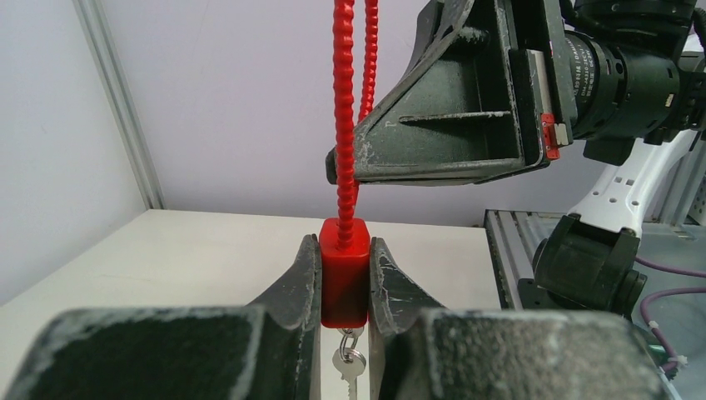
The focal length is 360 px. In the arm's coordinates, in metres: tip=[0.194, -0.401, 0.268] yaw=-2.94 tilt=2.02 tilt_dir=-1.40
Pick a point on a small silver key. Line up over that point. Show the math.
Small silver key: at (351, 367)
Spot straight below the gripper: below the picture
Gap right in the picture ~ -0.003 m
Gap up in the picture ~ -0.023 m (measured parallel to the ground, though from here the point appears above the landing spot)
Picture right, in the arm's axes = (cos(yaw), sin(yaw)) = (cos(-2.94), sin(-2.94)) = (-0.980, -0.200)
Picture up, in the arm's axes = (-sin(yaw), cos(yaw)) = (0.200, -0.980)
Move = gap right * picture right + gap up * picture up = -0.003 * (-0.980, -0.200) + (-0.023) * (0.200, -0.980) = (-0.002, 0.023) m
New position = tip + move = (0.194, -0.401) + (-0.002, 0.023) = (0.192, -0.378) m
Distance to move = sqrt((-0.002)**2 + 0.023**2) = 0.023 m
Lined up to begin with (within 0.02 m)? 0.023 >= 0.02, so no
